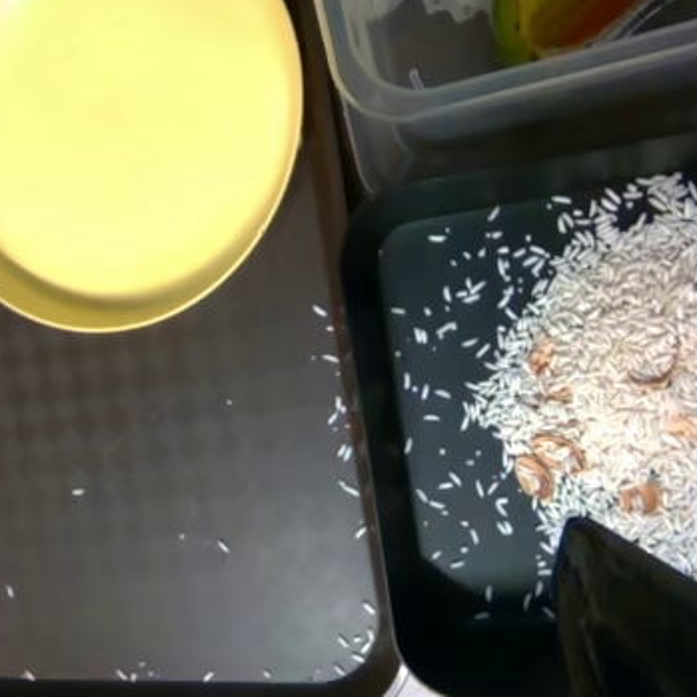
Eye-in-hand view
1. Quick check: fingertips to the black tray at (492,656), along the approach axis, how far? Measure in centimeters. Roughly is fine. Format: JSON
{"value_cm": 11}
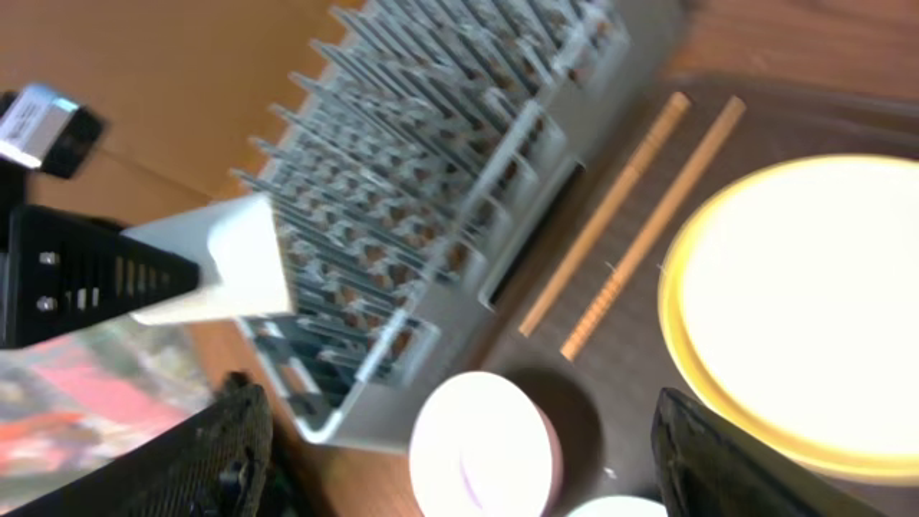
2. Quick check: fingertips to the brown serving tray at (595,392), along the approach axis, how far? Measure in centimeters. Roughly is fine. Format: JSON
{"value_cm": 20}
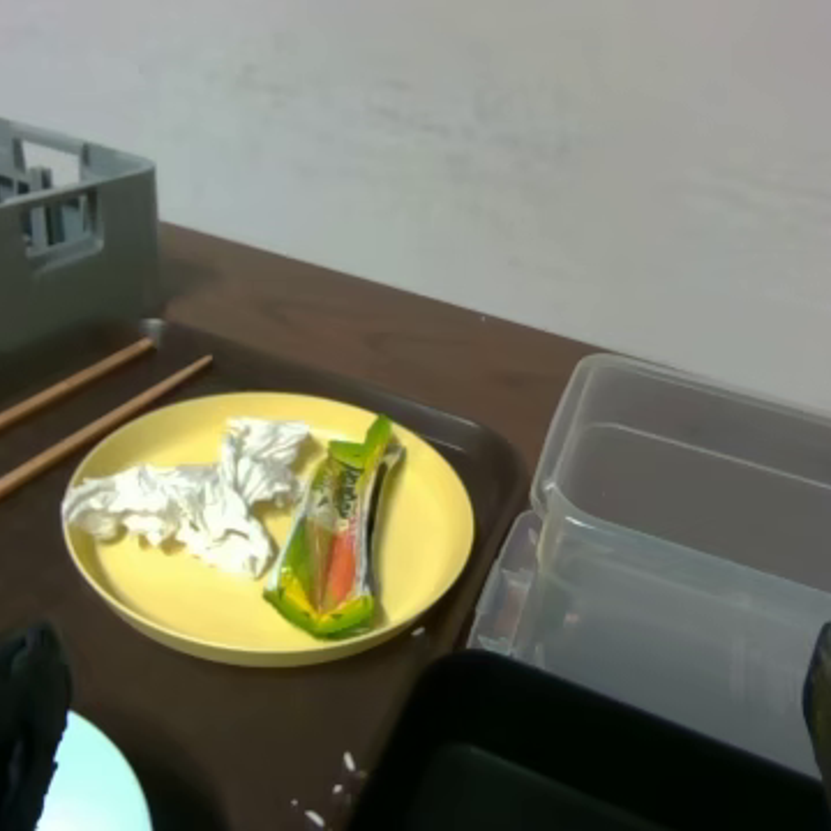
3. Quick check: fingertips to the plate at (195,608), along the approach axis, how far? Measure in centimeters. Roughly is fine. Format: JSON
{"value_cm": 17}
